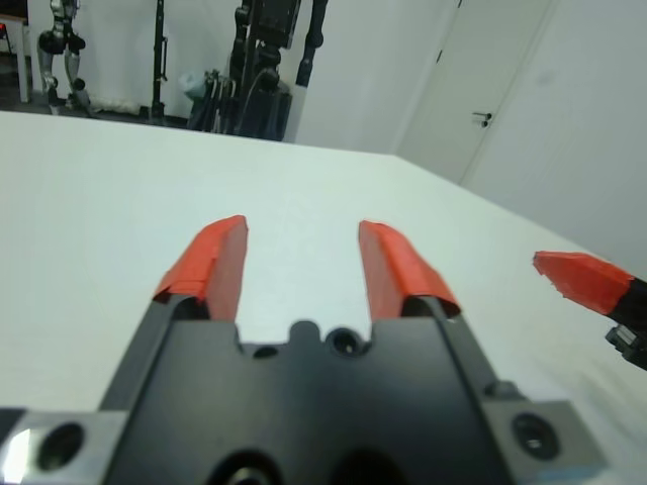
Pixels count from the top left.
Question: Camera-to-spot at pixel <113, 42> range in m? Round it.
Answer: 2.6 m

Question: Looking at this photo, would you say the spot at pixel <112, 106> is nearer to the camera than the spot at pixel <553, 352>?
Answer: no

Question: Say whether the spot at pixel <351, 77> sits closer to the lens than the spot at pixel <549, 199> does.
Answer: no

Question: From the camera's viewpoint, is the spot at pixel <340, 239> closer in than the spot at pixel <95, 128>?
Answer: yes

Question: Find the real distance, not the image one, between the spot at pixel <95, 128> and the spot at pixel <553, 352>. (in m) Round it.
Answer: 0.7 m

Question: Judging from the image, how far is the spot at pixel <112, 106> from the spot at pixel <113, 42> in m? Round it.
Answer: 0.5 m

